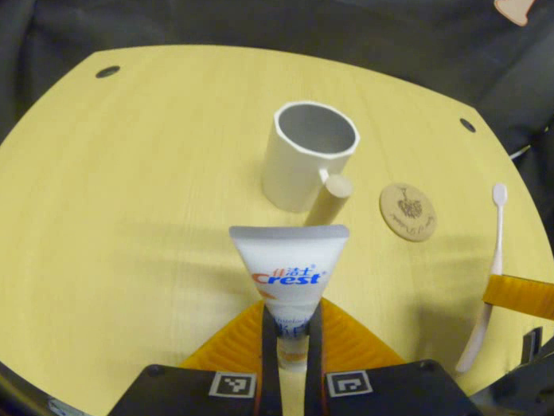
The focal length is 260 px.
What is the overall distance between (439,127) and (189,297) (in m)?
0.586

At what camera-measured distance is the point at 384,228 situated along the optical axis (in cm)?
29.5

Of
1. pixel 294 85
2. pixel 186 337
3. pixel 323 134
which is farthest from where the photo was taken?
pixel 294 85

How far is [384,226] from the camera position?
29.6 cm

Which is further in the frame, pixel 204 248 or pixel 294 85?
pixel 294 85

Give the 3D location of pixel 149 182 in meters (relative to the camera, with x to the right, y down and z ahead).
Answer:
(-0.151, -0.032, 0.272)

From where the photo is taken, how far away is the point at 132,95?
362 mm

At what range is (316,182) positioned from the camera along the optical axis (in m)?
0.235

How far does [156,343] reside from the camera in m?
0.183

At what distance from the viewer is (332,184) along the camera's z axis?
0.189 metres

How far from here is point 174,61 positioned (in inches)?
17.45

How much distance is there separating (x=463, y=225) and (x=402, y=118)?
0.887 ft

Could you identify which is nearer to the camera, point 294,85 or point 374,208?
point 374,208

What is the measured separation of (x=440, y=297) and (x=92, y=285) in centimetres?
39.3

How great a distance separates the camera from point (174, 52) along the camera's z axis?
1.535ft

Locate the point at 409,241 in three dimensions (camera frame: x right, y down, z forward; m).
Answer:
(0.167, 0.050, 0.289)
